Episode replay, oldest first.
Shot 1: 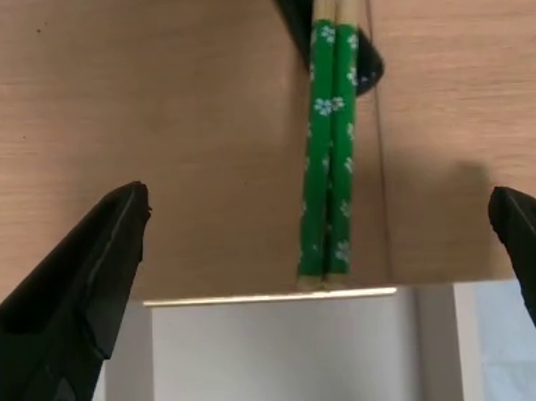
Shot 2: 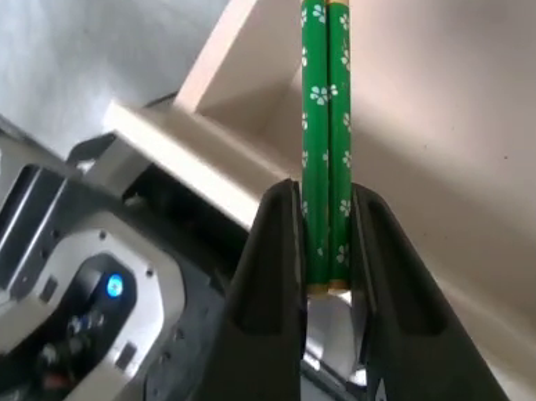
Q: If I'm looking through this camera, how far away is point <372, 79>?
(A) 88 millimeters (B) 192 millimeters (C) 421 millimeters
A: C
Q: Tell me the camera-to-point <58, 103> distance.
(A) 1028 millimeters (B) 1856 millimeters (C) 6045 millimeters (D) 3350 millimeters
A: A
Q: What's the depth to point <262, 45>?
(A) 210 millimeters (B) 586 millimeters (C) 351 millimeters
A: C
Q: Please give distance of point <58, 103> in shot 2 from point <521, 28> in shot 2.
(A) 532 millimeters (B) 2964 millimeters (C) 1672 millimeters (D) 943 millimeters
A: D
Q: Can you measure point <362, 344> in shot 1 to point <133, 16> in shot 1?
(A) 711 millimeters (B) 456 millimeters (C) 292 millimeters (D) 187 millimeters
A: B
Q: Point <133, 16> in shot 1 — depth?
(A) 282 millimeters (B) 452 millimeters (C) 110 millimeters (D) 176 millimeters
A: D
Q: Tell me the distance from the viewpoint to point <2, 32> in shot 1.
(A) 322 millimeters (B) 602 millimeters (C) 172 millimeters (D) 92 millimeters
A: C
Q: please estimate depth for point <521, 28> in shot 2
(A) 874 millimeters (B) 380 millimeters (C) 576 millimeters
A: B
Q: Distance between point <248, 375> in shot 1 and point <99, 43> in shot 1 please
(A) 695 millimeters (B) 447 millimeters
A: B
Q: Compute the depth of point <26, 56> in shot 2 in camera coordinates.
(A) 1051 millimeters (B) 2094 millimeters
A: A
